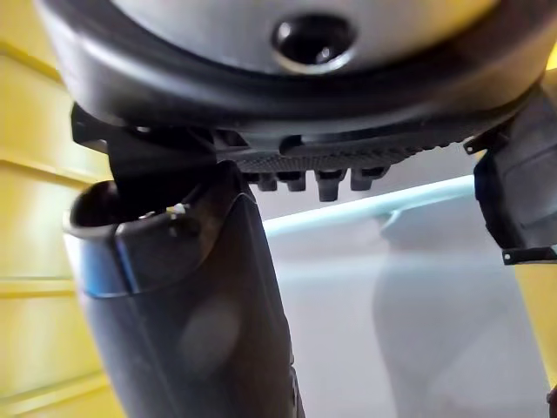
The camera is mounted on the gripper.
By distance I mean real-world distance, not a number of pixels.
- How long would a straight line from the point at (x=372, y=138) to the point at (x=392, y=134) be? Reply in plain English.
- The distance of the point at (x=372, y=138) from the point at (x=392, y=134) is about 0.2 inches.
- What's the distance to the point at (x=372, y=138) from the camera position? Reply in plain English.
- The z-distance from the camera to the point at (x=372, y=138) is 2.7 inches.
- the depth at the point at (x=450, y=83)? Reply in plain English.
- Along the camera's viewing axis, the point at (x=450, y=83) is 2.1 inches out.
- How far from the camera would you say the point at (x=392, y=134) is? Reply in plain English.
- In camera coordinates, the point at (x=392, y=134) has a depth of 2.6 inches.
- I need to know which is nearer the camera, the point at (x=219, y=339) or the point at (x=540, y=91). Reply in plain English.
- Of the point at (x=540, y=91) and the point at (x=219, y=339), the one nearer the lens is the point at (x=219, y=339).
